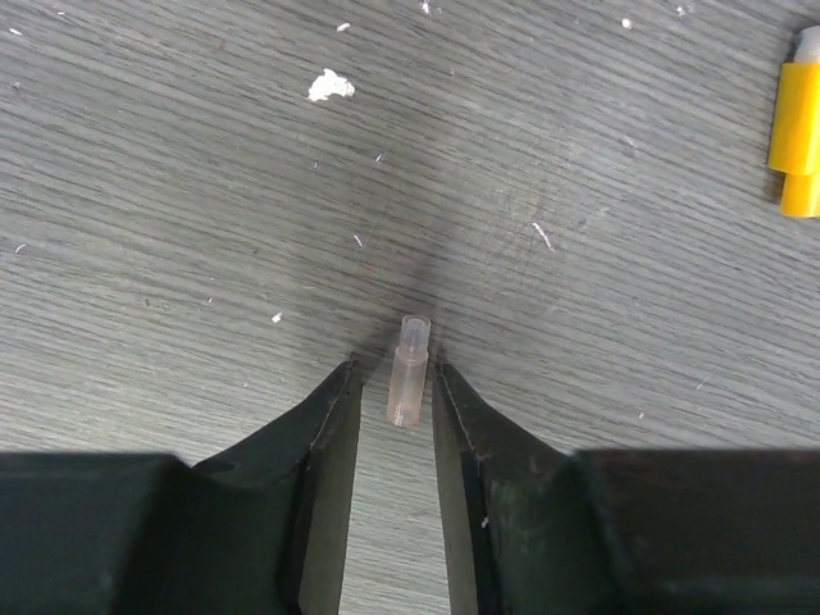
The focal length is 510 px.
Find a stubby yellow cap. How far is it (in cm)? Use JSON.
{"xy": [796, 131], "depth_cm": 11.4}
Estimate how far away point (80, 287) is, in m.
0.14
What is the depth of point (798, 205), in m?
0.12
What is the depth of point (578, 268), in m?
0.14
